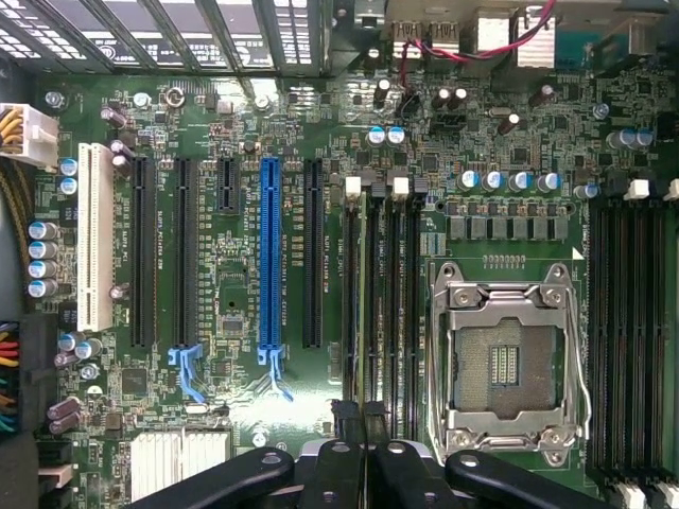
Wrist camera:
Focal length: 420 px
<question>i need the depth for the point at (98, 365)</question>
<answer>It's 20.3 cm away.</answer>
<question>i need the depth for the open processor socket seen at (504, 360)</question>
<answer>It's 20.7 cm away.</answer>
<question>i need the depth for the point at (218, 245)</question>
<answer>It's 20.5 cm away.</answer>
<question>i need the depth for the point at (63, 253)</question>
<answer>It's 20.1 cm away.</answer>
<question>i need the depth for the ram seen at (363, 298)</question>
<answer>It's 20.1 cm away.</answer>
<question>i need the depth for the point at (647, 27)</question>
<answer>It's 18.8 cm away.</answer>
